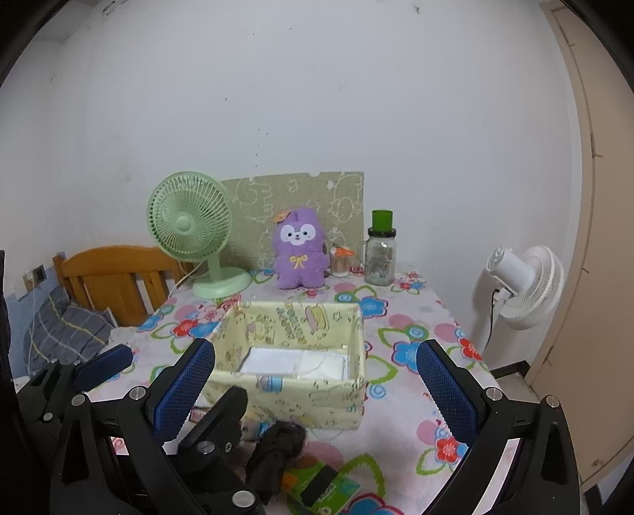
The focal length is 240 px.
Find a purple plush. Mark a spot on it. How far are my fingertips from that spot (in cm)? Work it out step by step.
Where the fingertips would meet: at (317, 338), depth ~ 12.9 cm
Purple plush: at (302, 262), depth ~ 59.9 cm
Ahead = object depth - fingertip depth = 59.9 - 12.9 = 47.0 cm
Right of the fingertips ~ -3.2 cm
Down from the fingertips ~ -6.0 cm
Total distance = sqrt(ahead**2 + right**2 + down**2) = sqrt(47.0**2 + (-3.2)**2 + (-6.0)**2) = 47.5 cm
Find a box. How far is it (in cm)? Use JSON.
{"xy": [320, 405], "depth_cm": 23.0}
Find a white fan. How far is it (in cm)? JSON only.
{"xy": [520, 297], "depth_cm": 54.7}
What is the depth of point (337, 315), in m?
0.354
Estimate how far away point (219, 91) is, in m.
0.533
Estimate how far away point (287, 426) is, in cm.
24.1
